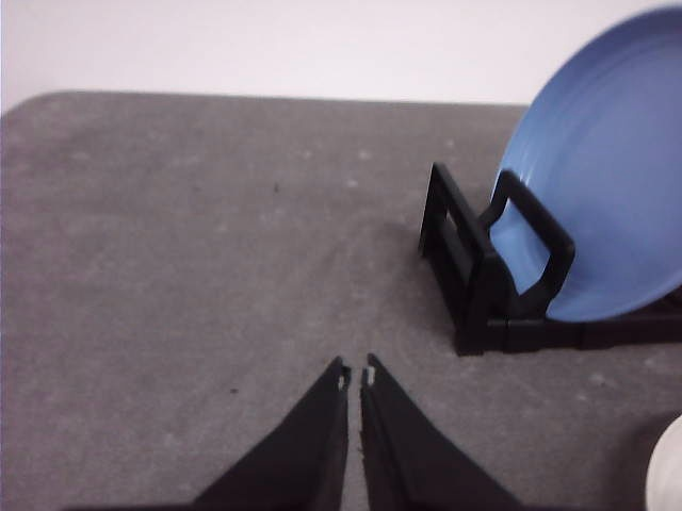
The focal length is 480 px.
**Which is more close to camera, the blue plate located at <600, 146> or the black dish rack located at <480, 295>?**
Of the blue plate located at <600, 146> and the black dish rack located at <480, 295>, nearest the camera position is the black dish rack.

